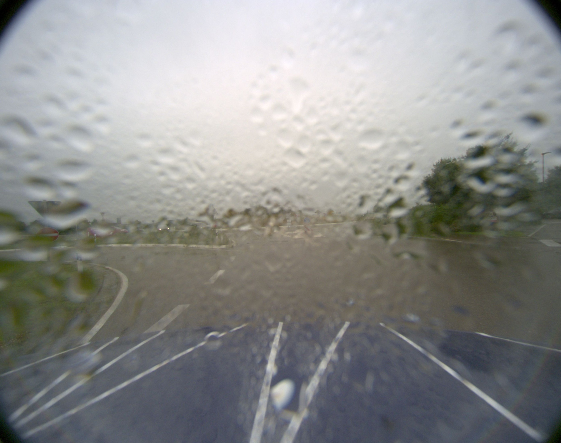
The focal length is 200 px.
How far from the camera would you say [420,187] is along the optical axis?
20.5 metres

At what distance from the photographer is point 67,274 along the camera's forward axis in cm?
862

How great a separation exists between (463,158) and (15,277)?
1011 inches

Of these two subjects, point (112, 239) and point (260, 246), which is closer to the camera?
point (260, 246)

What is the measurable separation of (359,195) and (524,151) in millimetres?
12906

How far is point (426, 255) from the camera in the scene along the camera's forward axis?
790cm

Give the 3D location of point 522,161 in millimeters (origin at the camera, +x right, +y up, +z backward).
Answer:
(14780, 3846, -12108)

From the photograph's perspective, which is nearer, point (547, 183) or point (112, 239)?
point (112, 239)

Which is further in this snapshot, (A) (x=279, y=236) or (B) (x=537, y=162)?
(A) (x=279, y=236)

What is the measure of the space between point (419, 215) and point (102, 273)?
80.4 feet

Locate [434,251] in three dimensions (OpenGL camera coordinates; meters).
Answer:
(6.67, -1.21, -8.58)

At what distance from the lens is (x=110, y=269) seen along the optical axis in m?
9.32

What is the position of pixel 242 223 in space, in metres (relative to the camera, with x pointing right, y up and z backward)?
(-7.03, 0.07, -35.49)

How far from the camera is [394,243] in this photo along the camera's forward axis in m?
15.3

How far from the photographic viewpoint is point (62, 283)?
705cm

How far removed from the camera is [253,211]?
50.8 metres

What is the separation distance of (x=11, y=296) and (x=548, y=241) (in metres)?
21.4

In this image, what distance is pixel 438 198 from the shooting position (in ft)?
61.5

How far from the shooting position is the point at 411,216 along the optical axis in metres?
21.8

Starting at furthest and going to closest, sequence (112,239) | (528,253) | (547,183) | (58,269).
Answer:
(547,183), (112,239), (58,269), (528,253)

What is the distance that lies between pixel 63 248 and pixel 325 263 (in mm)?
28811

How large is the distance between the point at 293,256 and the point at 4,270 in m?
16.3

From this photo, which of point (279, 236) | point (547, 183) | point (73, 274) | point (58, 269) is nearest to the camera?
point (73, 274)
